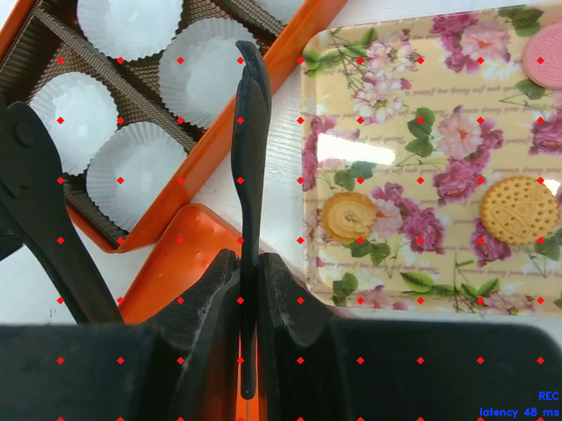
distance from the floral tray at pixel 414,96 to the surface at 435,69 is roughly 2.3 cm
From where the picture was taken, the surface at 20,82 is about 33.4 cm away.
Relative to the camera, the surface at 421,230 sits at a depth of 29.9 cm.
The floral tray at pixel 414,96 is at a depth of 29.4 cm.
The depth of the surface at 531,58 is 27.4 cm.
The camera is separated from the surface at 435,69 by 29.1 cm.
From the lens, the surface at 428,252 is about 29.9 cm away.
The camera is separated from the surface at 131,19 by 33.0 cm.
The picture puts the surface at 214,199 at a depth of 33.2 cm.
